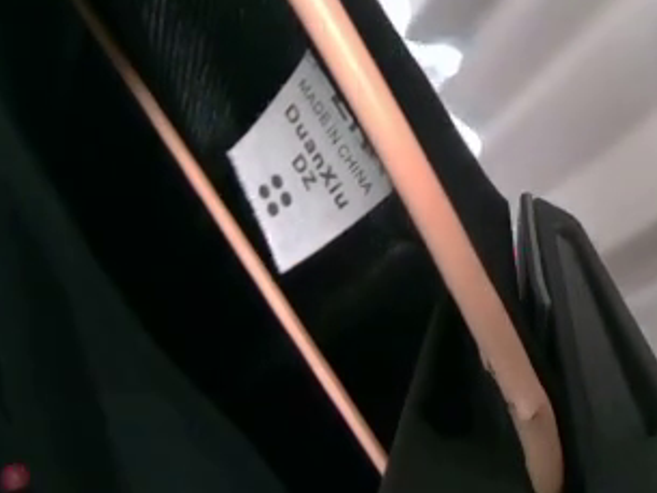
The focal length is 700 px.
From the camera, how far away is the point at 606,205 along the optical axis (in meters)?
1.14

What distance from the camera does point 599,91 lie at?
110.3 centimetres

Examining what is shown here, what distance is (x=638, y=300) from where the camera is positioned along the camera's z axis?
111.4cm

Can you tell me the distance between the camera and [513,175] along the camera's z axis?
1.34 metres

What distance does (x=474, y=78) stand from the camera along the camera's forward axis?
1397 millimetres

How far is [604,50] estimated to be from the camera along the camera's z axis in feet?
3.53

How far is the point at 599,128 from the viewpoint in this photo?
3.684ft

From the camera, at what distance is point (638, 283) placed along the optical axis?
1106mm

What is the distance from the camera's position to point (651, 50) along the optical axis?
0.99 metres
